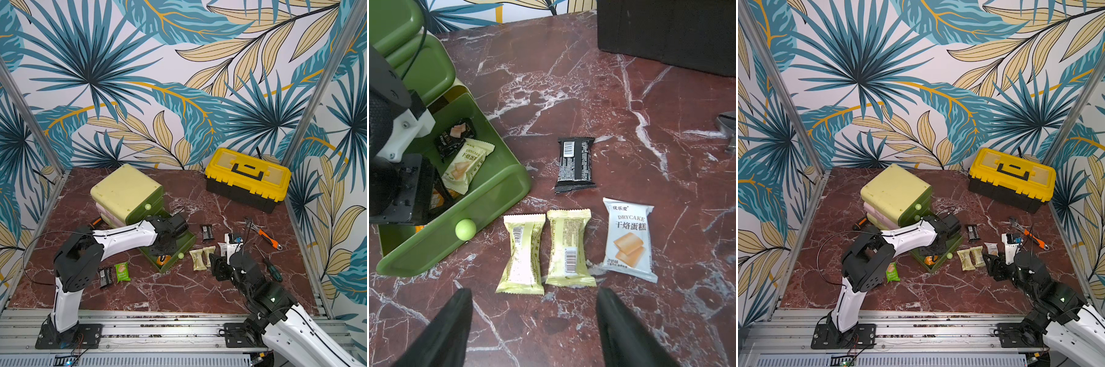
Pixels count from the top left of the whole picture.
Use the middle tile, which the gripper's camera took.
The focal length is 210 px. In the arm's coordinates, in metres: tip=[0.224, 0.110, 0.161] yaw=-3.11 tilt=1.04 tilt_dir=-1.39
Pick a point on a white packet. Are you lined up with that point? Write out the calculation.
White packet: pixel (630, 238)
Where the gripper would land if it went straight down: (567, 310)
Gap right in the picture ≈ 0.074 m
Gap up in the picture ≈ 0.062 m
Picture right, in the arm's axes = (cos(yaw), sin(yaw)) = (cos(-3.11), sin(-3.11)) = (-1.000, -0.032)
Picture up, in the arm's axes = (-sin(yaw), cos(yaw)) = (0.032, -1.000)
Move = gap right * picture right + gap up * picture up = 0.074 * (-1.000, -0.032) + 0.062 * (0.032, -1.000) = (-0.072, -0.064) m
New position = tip + move = (0.224, 0.110) + (-0.072, -0.064) = (0.152, 0.046) m
Distance to move = sqrt((-0.072)^2 + (-0.064)^2) = 0.096 m
Lined up (within 0.02 m)? 0.096 >= 0.02, so no
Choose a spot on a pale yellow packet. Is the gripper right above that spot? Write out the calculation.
Pale yellow packet: pixel (524, 253)
Where the gripper would land if it went straight down: (567, 310)
Gap right in the picture ≈ -0.040 m
Gap up in the picture ≈ 0.050 m
Picture right, in the arm's axes = (cos(yaw), sin(yaw)) = (cos(-3.11), sin(-3.11)) = (-1.000, -0.032)
Picture up, in the arm's axes = (-sin(yaw), cos(yaw)) = (0.032, -1.000)
Move = gap right * picture right + gap up * picture up = -0.040 * (-1.000, -0.032) + 0.050 * (0.032, -1.000) = (0.042, -0.049) m
New position = tip + move = (0.224, 0.110) + (0.042, -0.049) = (0.266, 0.061) m
Distance to move = sqrt(0.042^2 + (-0.049)^2) = 0.065 m
Lined up (within 0.02 m)? 0.065 >= 0.02, so no
